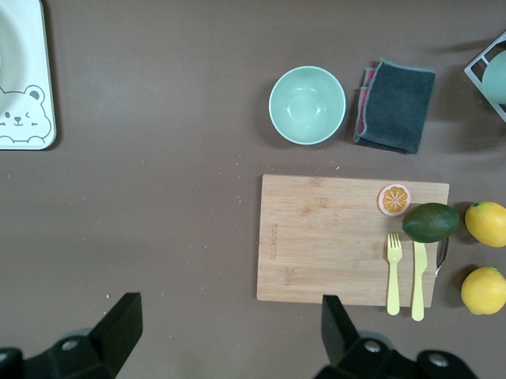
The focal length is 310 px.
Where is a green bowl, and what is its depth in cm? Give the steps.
Position in the image: (308, 100)
Edge pixels: (307, 66), (307, 144)
Apparent size = 144 − 66 = 78 px
True size ≈ 11.9 cm
Distance from the camera = focal length × true size ÷ apparent size = 310 × 11.9 ÷ 78 = 47.3 cm
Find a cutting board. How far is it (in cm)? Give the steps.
Position in the image: (322, 245)
Edge pixels: (349, 304), (355, 179)
Apparent size = √((355 − 349)² + (304 − 179)²) = 125 px
True size ≈ 23.6 cm
Distance from the camera = focal length × true size ÷ apparent size = 310 × 23.6 ÷ 125 = 58.5 cm
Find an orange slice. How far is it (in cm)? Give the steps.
Position in the image: (394, 199)
Edge pixels: (378, 199), (410, 199)
Apparent size = 410 − 378 = 32 px
True size ≈ 5.7 cm
Distance from the camera = focal length × true size ÷ apparent size = 310 × 5.7 ÷ 32 = 55.2 cm
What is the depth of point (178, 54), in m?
0.517
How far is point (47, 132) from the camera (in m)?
0.539
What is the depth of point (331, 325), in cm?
12.8
